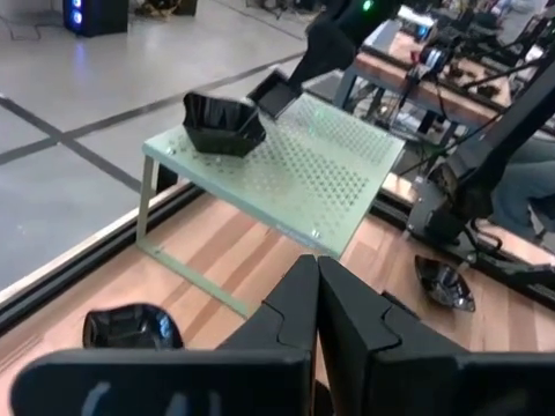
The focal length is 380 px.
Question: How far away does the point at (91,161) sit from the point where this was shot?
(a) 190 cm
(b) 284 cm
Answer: (a) 190 cm

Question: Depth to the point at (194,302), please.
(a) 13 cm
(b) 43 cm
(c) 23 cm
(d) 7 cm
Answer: (b) 43 cm

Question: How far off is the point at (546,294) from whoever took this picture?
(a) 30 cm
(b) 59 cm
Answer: (b) 59 cm

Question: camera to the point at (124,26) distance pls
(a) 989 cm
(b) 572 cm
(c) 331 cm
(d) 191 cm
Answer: (c) 331 cm

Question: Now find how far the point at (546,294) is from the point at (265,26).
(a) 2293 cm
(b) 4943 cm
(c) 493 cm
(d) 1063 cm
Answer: (c) 493 cm

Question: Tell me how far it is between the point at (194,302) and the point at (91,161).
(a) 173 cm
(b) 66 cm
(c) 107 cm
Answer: (a) 173 cm

